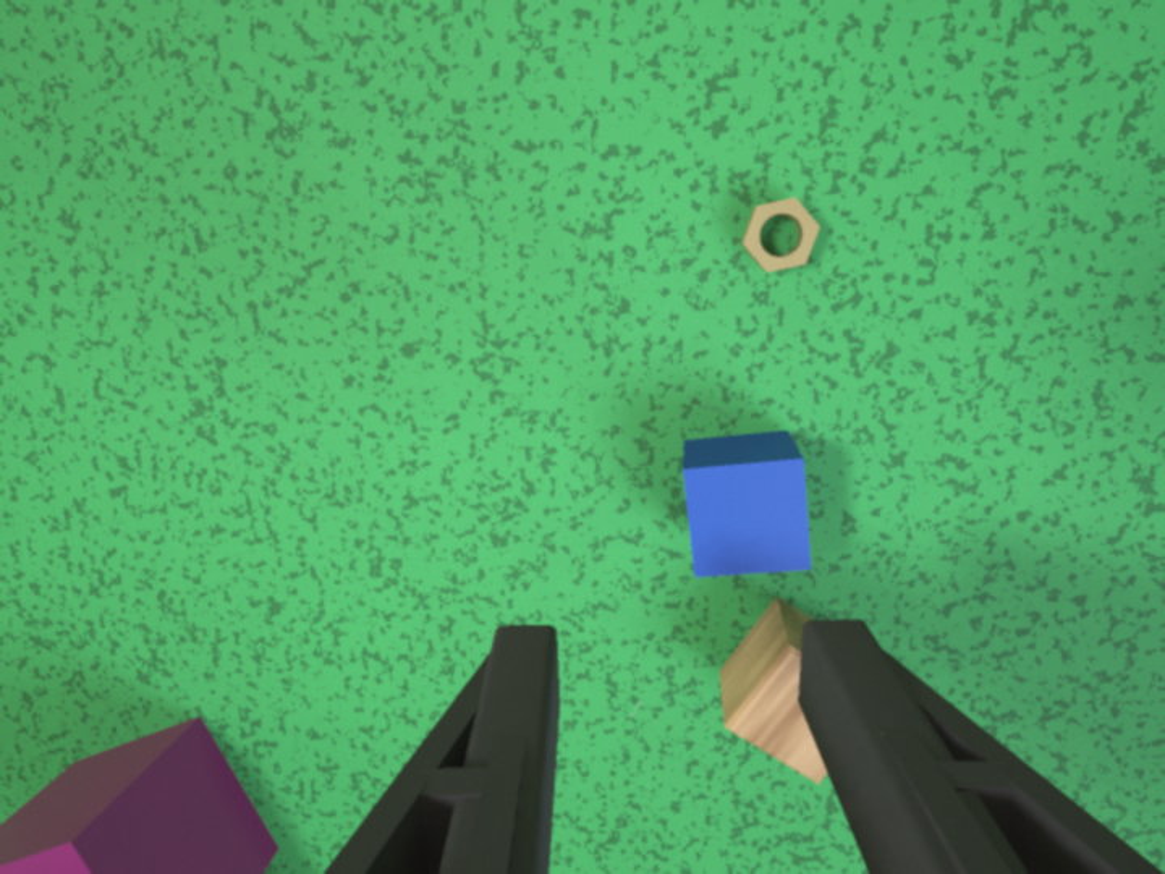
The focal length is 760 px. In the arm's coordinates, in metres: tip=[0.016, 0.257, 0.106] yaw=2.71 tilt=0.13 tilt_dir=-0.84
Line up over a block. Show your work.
Block: pixel (771, 690)
Where the gripper would land: (681, 491)
Offset right in the image ~ 0.019 m
Offset up in the image ~ -0.033 m
Image right, in the arm's axes = (cos(yaw), sin(yaw)) = (cos(2.71), sin(2.71)) = (-0.908, 0.418)
Image up, in the arm's axes = (-sin(yaw), cos(yaw)) = (-0.418, -0.908)
Move = offset right * image right + offset up * image up = 0.019 * (-0.908, 0.418) + (-0.033) * (-0.418, -0.908) = (-0.003, 0.038) m
Target = tip + move = (0.016, 0.257) + (-0.003, 0.038) = (0.013, 0.295) m
Length of the move = sqrt((-0.003)**2 + 0.038**2) = 0.038 m
Lined up to begin with (within 0.02 m)? 0.038 >= 0.02, so no
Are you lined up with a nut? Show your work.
Nut: pixel (801, 245)
Where the gripper would land: (681, 491)
Offset right in the image ~ 0.024 m
Offset up in the image ~ 0.054 m
Image right, in the arm's axes = (cos(yaw), sin(yaw)) = (cos(2.71), sin(2.71)) = (-0.908, 0.418)
Image up, in the arm's axes = (-sin(yaw), cos(yaw)) = (-0.418, -0.908)
Move = offset right * image right + offset up * image up = 0.024 * (-0.908, 0.418) + 0.054 * (-0.418, -0.908) = (-0.044, -0.039) m
Target = tip + move = (0.016, 0.257) + (-0.044, -0.039) = (-0.028, 0.218) m
Length of the move = sqrt((-0.044)**2 + (-0.039)**2) = 0.059 m
Lined up (within 0.02 m)? 0.059 >= 0.02, so no
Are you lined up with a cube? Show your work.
Cube: pixel (746, 504)
Where the gripper would land: (681, 491)
Offset right in the image ~ 0.013 m
Offset up in the image ~ 0.006 m
Image right, in the arm's axes = (cos(yaw), sin(yaw)) = (cos(2.71), sin(2.71)) = (-0.908, 0.418)
Image up, in the arm's axes = (-sin(yaw), cos(yaw)) = (-0.418, -0.908)
Move = offset right * image right + offset up * image up = 0.013 * (-0.908, 0.418) + 0.006 * (-0.418, -0.908) = (-0.014, 0.000) m
Target = tip + move = (0.016, 0.257) + (-0.014, 0.000) = (0.002, 0.257) m
Length of the move = sqrt((-0.014)**2 + 0.000**2) = 0.014 m
Lined up (within 0.02 m)? 0.014 < 0.02, so yes
